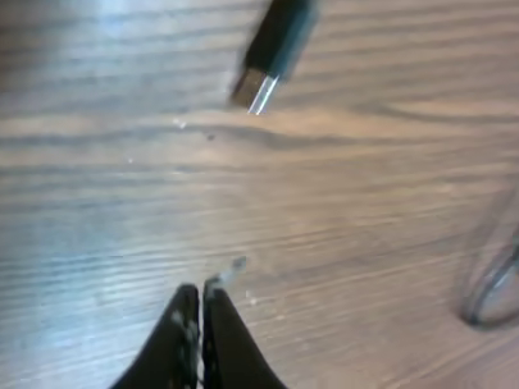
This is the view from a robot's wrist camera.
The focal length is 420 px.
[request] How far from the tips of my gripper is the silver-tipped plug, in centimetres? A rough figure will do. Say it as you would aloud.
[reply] nine centimetres
